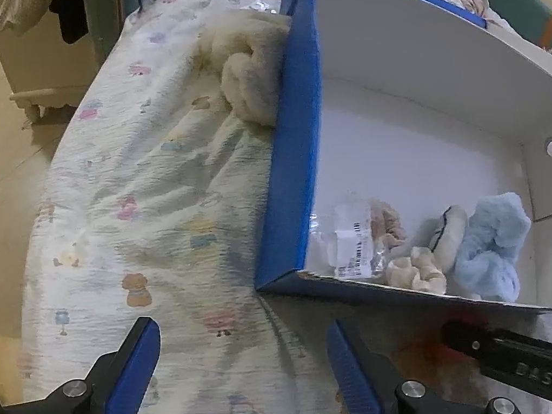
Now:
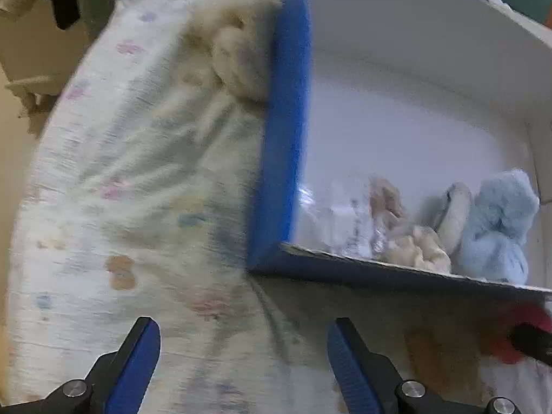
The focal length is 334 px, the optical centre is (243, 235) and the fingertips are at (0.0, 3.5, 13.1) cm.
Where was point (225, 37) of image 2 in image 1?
[234, 62]
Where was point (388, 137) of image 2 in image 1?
[389, 161]
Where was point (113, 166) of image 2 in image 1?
[126, 187]
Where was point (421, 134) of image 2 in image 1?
[420, 158]
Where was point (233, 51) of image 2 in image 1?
[241, 77]
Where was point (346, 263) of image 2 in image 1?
[350, 286]
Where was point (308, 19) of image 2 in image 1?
[318, 54]
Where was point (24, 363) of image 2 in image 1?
[42, 375]
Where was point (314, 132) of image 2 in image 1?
[323, 160]
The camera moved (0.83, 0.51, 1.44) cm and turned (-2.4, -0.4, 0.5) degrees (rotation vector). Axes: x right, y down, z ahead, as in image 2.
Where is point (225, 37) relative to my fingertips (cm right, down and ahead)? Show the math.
Same point in image 1: (234, 62)
Lens distortion: too large to triangulate
Estimated depth: about 25.8 cm
Right of the camera: about -1.6 cm
Down from the camera: about -17.5 cm
From the fingertips = (right, down, depth) - fingertips = (-1.6, -17.5, 25.8) - (0.0, 3.5, 13.1) = (-1.6, -21.0, 12.7) cm
Would the fingertips close on that exact spot? no
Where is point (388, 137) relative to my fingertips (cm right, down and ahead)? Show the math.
Same point in image 1: (389, 161)
Lens distortion: too large to triangulate
Estimated depth: about 26.6 cm
Right of the camera: about 12.9 cm
Down from the camera: about -8.7 cm
From the fingertips = (right, down, depth) - fingertips = (12.9, -8.7, 26.6) - (0.0, 3.5, 13.1) = (12.9, -12.2, 13.5) cm
Would the fingertips close on that exact spot? no
